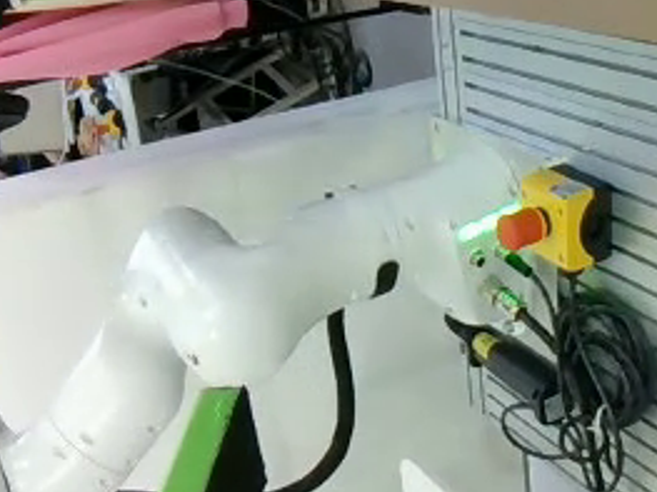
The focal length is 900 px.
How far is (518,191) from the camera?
3.099 feet

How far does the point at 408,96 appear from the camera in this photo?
2222 millimetres

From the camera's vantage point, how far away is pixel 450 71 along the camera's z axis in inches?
40.60

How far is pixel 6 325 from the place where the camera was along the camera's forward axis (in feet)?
6.03

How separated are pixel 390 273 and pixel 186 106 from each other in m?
2.87

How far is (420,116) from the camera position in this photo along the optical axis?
2.16 meters

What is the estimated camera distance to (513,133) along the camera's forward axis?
3.118 ft

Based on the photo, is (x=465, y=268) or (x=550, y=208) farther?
(x=465, y=268)

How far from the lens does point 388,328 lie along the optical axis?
7.328 feet

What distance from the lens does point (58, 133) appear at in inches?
150.01

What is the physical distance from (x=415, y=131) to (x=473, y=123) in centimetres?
115.7

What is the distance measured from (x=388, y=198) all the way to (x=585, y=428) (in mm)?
325

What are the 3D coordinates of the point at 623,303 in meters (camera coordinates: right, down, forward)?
(0.287, 0.060, 0.862)

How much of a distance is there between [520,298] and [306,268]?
0.24 meters

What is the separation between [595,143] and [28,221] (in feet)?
4.33

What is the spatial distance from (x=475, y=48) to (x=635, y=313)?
0.34 meters

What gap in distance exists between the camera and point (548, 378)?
975mm

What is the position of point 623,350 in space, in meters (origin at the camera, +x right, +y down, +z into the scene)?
(0.284, 0.107, 0.853)

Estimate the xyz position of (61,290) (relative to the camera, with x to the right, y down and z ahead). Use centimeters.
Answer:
(-56.7, 10.3, 187.5)

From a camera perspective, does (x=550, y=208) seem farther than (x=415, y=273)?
No
